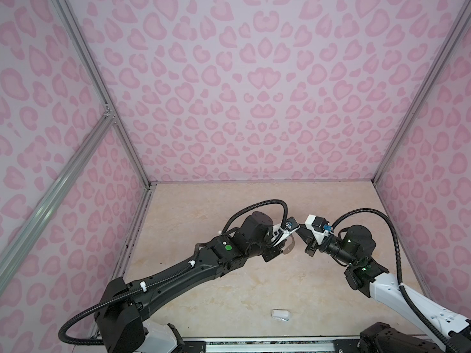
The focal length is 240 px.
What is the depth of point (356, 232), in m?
0.60
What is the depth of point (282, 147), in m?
1.11
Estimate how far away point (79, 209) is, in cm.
79.8
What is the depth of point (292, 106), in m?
0.96
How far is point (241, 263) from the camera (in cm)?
56.1
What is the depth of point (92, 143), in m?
0.81
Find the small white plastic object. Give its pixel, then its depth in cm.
(278, 314), 81.0 cm
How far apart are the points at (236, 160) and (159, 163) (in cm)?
37.7
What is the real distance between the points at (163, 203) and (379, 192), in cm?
108.8
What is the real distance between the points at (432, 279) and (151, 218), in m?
1.19
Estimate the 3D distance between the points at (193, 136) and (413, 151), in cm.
93.3
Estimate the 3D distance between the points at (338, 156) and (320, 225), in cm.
66.5
